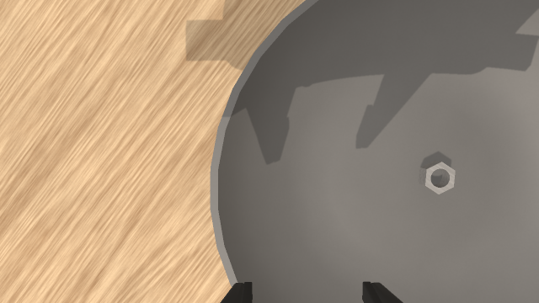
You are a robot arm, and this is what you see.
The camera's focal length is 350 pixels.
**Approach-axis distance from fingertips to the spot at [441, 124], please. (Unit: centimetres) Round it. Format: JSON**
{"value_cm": 7}

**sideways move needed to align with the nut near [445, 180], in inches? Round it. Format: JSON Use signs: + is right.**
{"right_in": 3}

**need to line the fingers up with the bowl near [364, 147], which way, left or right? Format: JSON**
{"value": "right"}

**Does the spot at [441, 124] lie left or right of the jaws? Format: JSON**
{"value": "right"}

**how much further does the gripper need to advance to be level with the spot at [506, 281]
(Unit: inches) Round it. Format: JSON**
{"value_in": 2}

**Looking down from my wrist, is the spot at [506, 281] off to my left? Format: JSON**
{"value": false}

